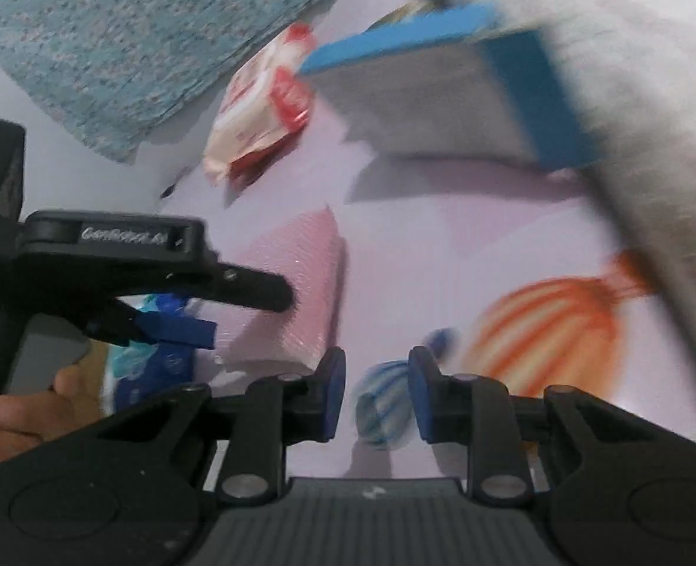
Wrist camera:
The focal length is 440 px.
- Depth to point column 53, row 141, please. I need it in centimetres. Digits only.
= 155.1
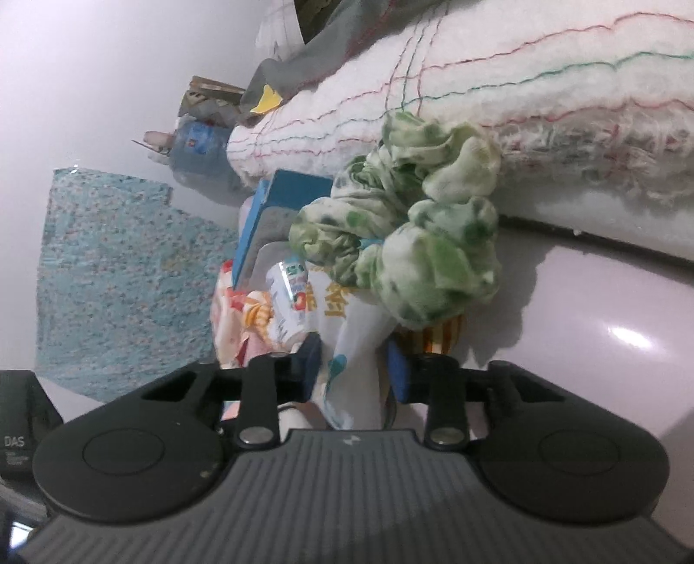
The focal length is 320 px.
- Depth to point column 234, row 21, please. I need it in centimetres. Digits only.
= 125.7
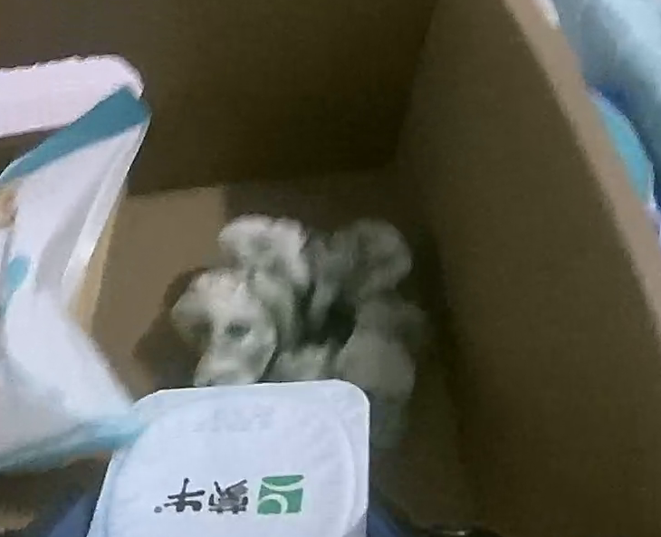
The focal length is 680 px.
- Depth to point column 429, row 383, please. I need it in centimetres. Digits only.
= 22.6
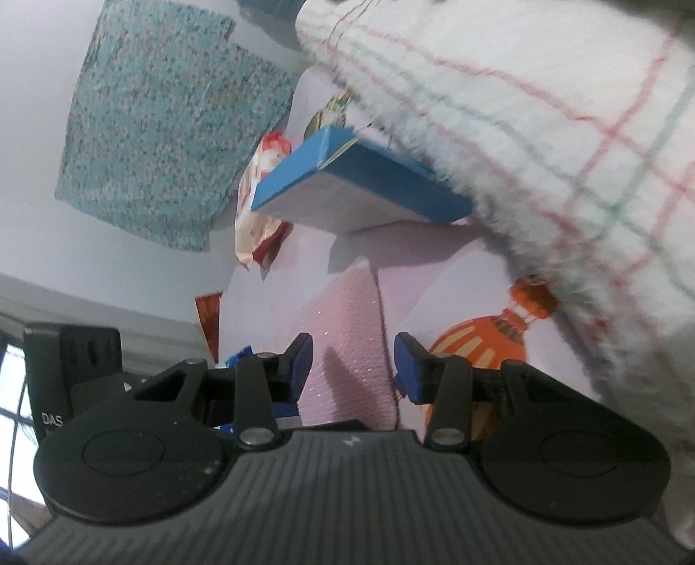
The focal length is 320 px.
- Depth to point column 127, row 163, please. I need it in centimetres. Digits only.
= 132.6
